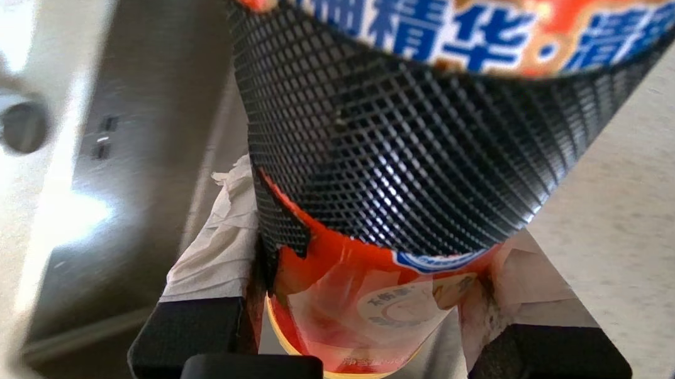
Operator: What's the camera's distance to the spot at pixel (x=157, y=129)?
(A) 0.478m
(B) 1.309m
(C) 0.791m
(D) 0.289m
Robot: A
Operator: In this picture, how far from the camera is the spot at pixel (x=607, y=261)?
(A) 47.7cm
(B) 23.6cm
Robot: B
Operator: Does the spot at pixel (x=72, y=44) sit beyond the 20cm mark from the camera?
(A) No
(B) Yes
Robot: B
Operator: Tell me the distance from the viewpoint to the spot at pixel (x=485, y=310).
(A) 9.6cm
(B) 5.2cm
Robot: A
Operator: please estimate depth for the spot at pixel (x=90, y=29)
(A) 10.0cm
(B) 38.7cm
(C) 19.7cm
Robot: B
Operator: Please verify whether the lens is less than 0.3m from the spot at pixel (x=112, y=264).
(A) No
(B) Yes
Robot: A
